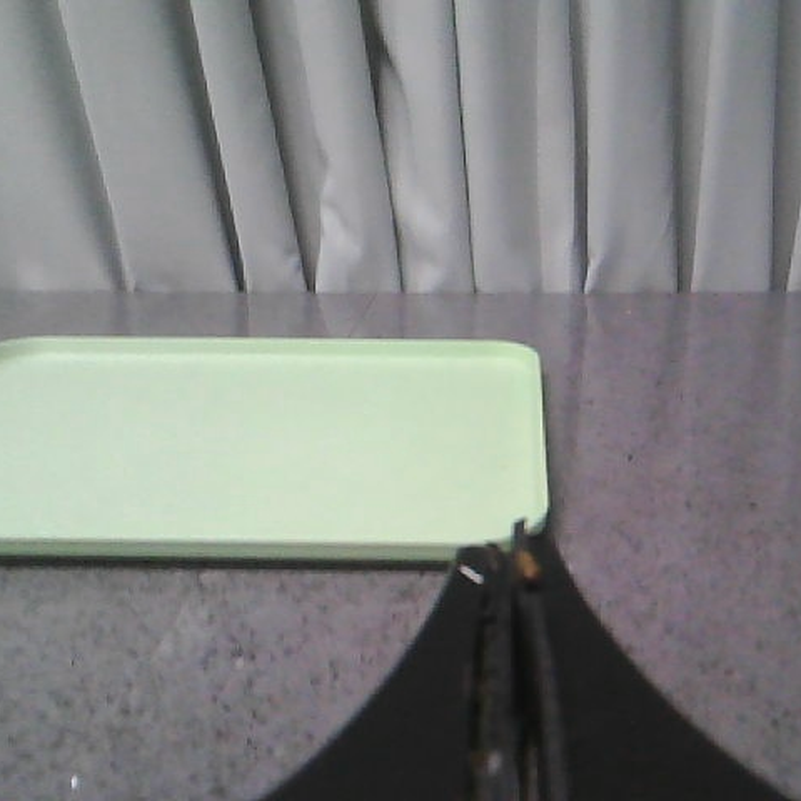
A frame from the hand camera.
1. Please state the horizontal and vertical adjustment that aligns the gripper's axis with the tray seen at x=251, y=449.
Shift 13.1 cm left and 11.4 cm down.
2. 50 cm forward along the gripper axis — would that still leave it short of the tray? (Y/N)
N.
